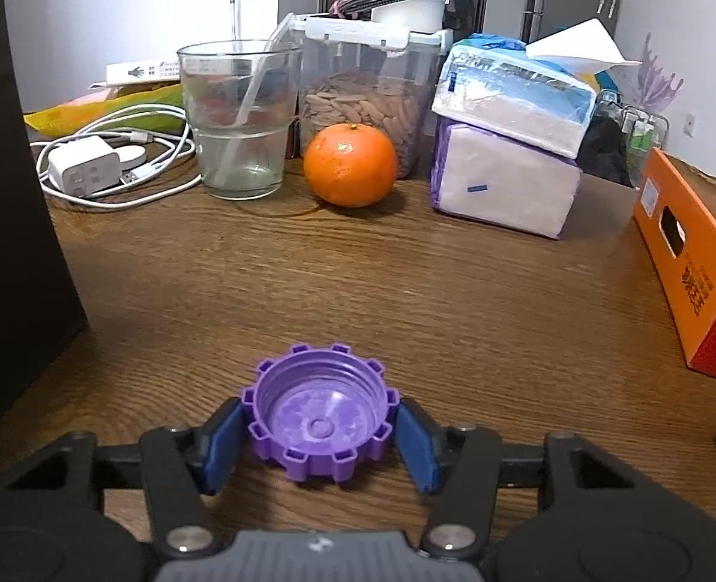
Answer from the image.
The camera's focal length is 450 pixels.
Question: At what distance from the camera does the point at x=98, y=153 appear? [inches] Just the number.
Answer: 11.7

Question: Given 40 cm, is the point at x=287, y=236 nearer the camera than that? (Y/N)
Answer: Y.

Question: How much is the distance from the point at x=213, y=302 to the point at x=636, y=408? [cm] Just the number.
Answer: 22.6

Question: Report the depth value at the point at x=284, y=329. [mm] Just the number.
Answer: 214

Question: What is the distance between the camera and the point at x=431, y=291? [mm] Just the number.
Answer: 250

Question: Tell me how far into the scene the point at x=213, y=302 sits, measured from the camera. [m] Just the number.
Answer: 0.224

